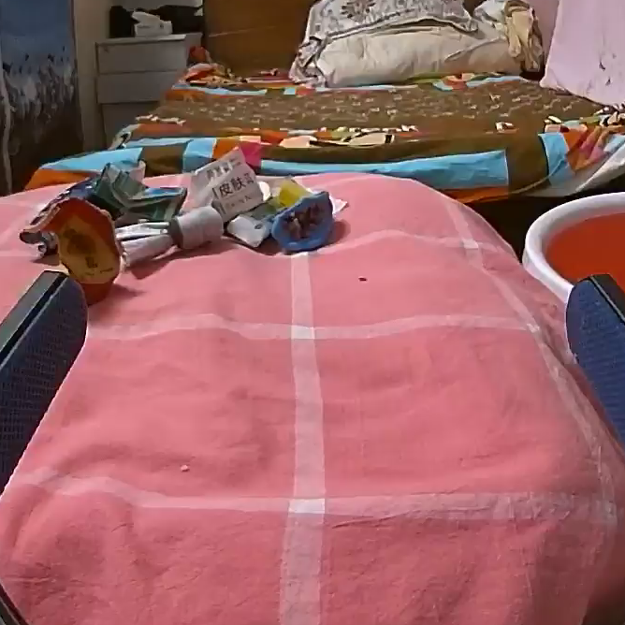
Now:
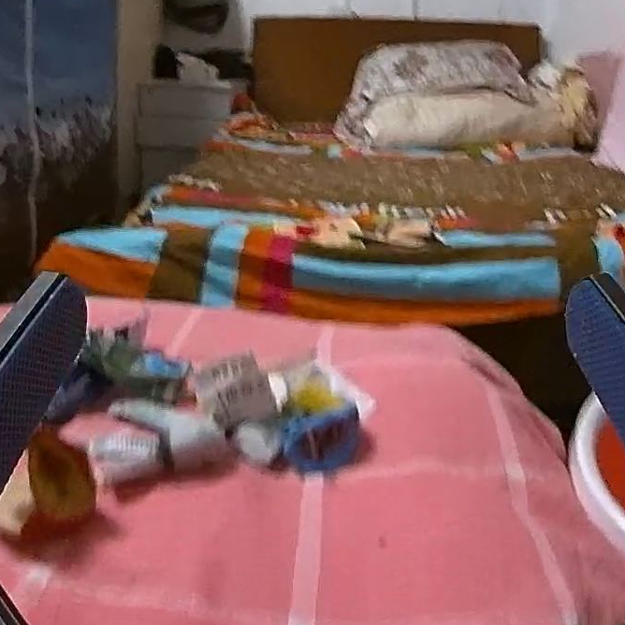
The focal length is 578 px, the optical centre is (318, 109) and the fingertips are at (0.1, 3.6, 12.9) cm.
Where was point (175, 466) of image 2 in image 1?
[183, 243]
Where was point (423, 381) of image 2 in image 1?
[385, 190]
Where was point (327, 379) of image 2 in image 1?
[303, 188]
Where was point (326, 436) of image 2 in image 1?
[306, 217]
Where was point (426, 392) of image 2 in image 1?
[388, 198]
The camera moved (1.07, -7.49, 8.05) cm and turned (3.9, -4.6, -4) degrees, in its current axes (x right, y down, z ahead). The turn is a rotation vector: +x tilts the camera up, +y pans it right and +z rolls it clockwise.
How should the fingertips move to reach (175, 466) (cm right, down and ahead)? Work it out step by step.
In image 1: (183, 243)
Lens distortion: too large to triangulate
Depth by eye ≈ 22.9 cm
Right of the camera ≈ -6.7 cm
Down from the camera ≈ 16.9 cm
Offset = (right, down, depth) − fingertips = (-6.7, 16.9, 22.9) − (0.1, 3.6, 12.9) = (-6.8, 13.3, 10.0) cm
Between the fingers? no
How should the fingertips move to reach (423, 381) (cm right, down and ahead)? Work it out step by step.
In image 1: (385, 190)
Lens distortion: too large to triangulate
Depth by eye ≈ 31.7 cm
Right of the camera ≈ 6.3 cm
Down from the camera ≈ 16.4 cm
Offset = (right, down, depth) − fingertips = (6.3, 16.4, 31.7) − (0.1, 3.6, 12.9) = (6.2, 12.8, 18.8) cm
Between the fingers? no
